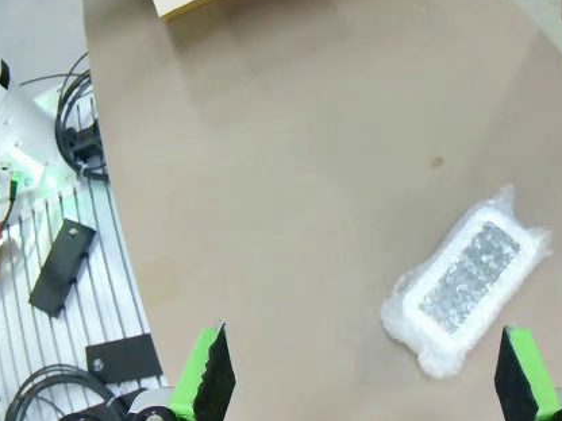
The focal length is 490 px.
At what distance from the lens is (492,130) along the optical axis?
0.518 m

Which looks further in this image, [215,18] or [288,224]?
[215,18]

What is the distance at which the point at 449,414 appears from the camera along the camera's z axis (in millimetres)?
408

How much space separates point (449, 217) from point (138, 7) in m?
0.576

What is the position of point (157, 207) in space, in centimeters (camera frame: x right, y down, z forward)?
(-14.4, -0.3, 55.7)

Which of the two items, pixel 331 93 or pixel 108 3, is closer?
pixel 331 93

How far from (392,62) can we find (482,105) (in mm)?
127

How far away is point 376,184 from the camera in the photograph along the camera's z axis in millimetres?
517

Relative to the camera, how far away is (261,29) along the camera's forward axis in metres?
0.644

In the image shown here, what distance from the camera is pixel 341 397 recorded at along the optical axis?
436 mm

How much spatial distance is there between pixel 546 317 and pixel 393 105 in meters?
0.295

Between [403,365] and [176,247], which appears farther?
[176,247]

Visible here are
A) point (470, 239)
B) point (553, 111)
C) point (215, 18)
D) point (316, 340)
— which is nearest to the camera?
point (470, 239)

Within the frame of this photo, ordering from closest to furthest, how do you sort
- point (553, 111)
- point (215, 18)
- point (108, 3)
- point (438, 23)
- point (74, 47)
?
point (553, 111) → point (438, 23) → point (215, 18) → point (108, 3) → point (74, 47)

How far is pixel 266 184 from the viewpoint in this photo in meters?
0.542

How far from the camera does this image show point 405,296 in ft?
1.351

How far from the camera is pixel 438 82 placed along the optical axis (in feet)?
1.827

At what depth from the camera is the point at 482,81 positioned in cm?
54.6

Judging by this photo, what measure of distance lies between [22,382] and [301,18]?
0.684 meters

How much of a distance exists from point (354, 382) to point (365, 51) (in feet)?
1.313

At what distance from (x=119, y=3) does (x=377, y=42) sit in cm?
43.7

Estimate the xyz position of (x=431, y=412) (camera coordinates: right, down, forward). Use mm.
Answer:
(136, 190, 414)

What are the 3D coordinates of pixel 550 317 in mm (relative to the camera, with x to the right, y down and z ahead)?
(264, 109, 424)
